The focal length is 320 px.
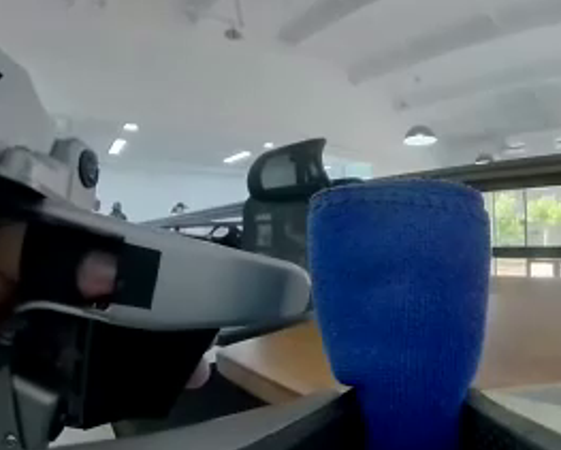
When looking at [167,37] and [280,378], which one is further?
[167,37]

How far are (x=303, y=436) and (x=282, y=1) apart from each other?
4.575 m

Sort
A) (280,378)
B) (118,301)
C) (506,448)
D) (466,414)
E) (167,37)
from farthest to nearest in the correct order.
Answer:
(167,37) → (280,378) → (118,301) → (466,414) → (506,448)

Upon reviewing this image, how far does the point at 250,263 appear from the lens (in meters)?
0.123

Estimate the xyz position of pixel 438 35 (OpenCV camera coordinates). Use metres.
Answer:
(1.979, -2.713, 3.758)

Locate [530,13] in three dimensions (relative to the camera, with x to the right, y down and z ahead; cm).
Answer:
(283.2, -278.1, 279.4)

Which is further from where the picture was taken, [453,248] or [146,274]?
[146,274]

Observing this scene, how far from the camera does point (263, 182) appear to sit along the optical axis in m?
1.086

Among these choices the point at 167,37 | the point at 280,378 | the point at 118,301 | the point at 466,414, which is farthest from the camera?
the point at 167,37

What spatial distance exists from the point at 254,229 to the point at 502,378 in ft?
3.202

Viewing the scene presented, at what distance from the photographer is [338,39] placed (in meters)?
4.325

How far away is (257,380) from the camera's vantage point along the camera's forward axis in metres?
0.300

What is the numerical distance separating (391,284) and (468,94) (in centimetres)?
600.2

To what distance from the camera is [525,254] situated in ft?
2.034

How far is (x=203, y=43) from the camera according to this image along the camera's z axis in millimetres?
4077

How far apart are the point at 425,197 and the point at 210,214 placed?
1.955 m

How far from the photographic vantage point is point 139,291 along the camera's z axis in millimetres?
103

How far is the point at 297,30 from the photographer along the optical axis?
424.8cm

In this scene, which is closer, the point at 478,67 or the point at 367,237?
the point at 367,237

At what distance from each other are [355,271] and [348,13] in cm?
459.3

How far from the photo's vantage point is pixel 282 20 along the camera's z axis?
4051 millimetres

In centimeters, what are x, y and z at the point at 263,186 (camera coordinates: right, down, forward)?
(-5.7, -12.4, 108.8)

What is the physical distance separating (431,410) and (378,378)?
1.9 cm
